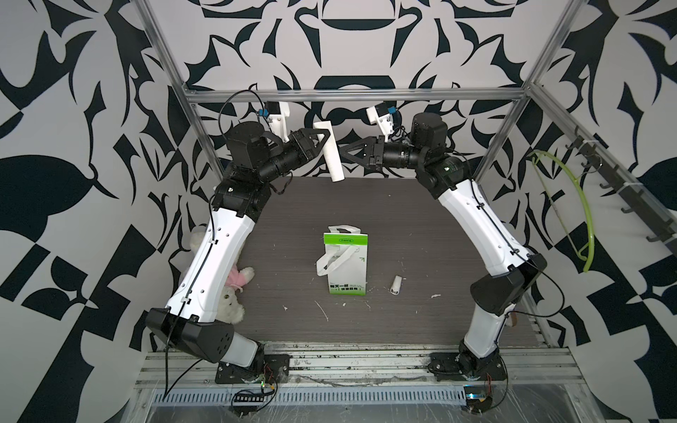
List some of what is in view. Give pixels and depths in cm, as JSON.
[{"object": "small white stapler", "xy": [395, 288], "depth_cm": 87.8}, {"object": "white teddy bear pink shirt", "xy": [230, 307], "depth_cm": 79.9}, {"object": "aluminium frame", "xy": [528, 93], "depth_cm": 91.5}, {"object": "green hose loop", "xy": [533, 154], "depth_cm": 90.8}]
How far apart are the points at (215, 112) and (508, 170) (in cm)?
115.5
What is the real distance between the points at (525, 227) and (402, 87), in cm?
66.8
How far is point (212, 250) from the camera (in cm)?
43.2
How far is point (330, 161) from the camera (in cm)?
61.8
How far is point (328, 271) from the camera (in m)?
0.735
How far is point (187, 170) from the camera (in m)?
0.994
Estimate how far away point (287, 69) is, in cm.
89.1
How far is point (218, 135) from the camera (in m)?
1.087
